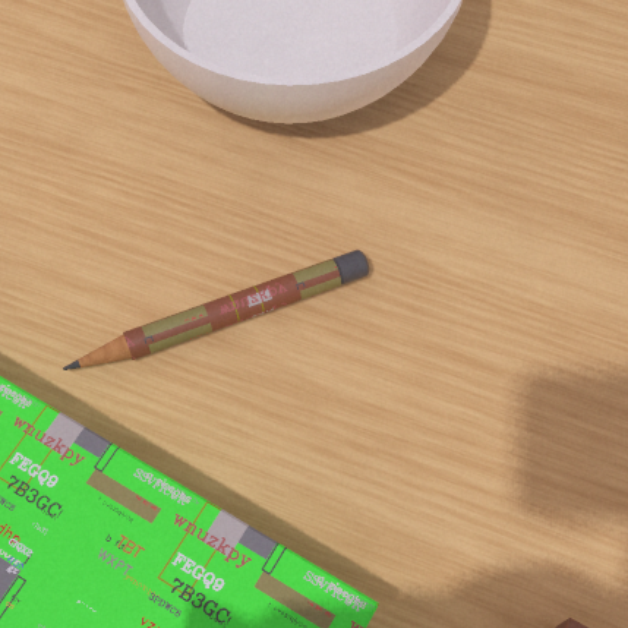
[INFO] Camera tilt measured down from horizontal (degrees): 64
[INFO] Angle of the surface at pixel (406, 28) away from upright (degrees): 38
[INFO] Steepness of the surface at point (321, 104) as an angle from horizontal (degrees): 76
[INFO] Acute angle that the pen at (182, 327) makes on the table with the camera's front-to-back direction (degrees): 62
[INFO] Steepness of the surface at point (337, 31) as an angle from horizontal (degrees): 0
